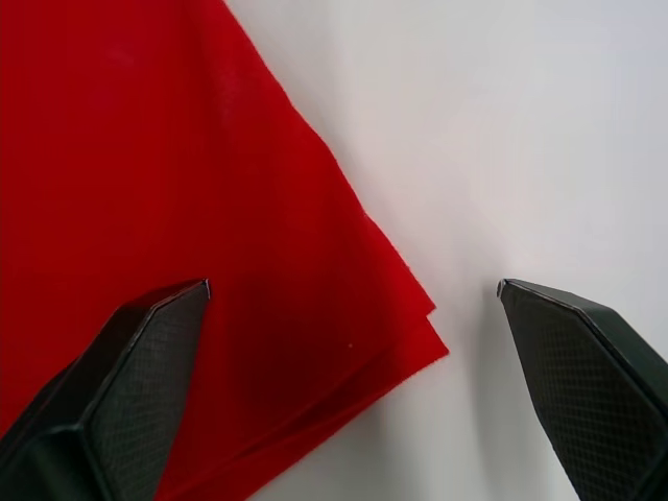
**Question:** 9 in — is point 488,269 closer than that to the camera? (Y/N)
**Answer:** Y

**Question:** Would point 24,414 be farther from the viewpoint than point 260,477? (Y/N)
**Answer:** N

**Question:** Point 414,483 — depth (inches)?
**Answer:** 3.9 in

